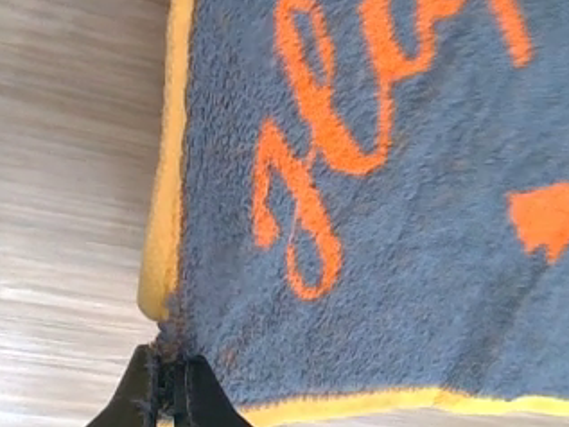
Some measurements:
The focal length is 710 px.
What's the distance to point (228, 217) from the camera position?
18.7 centimetres

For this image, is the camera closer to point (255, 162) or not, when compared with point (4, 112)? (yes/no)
no

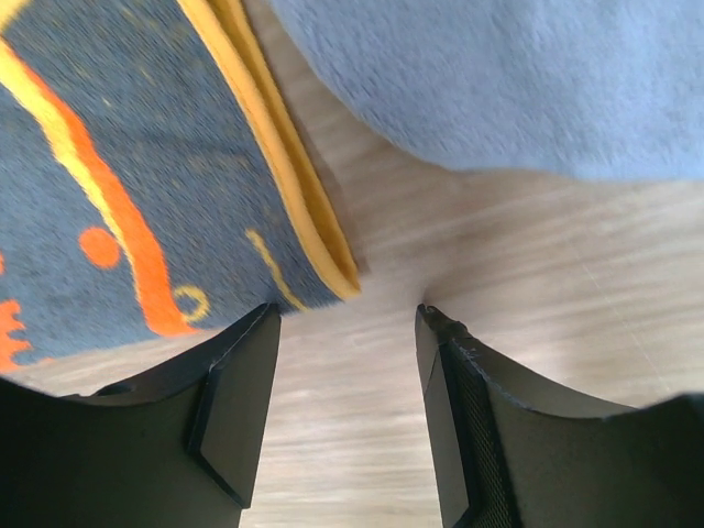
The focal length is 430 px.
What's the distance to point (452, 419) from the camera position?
9.9 centimetres

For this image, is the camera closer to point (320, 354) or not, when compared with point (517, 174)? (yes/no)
no

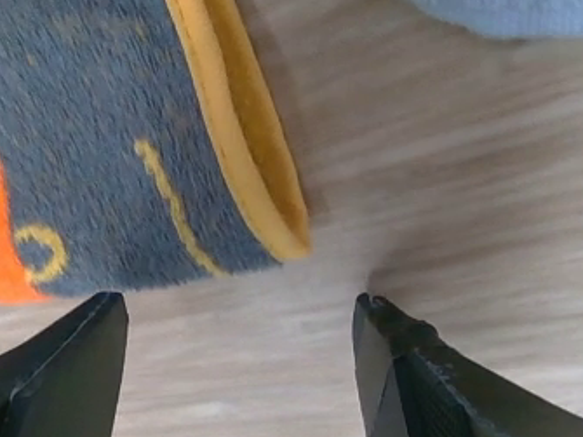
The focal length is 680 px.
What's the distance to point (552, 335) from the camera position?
14.0 centimetres

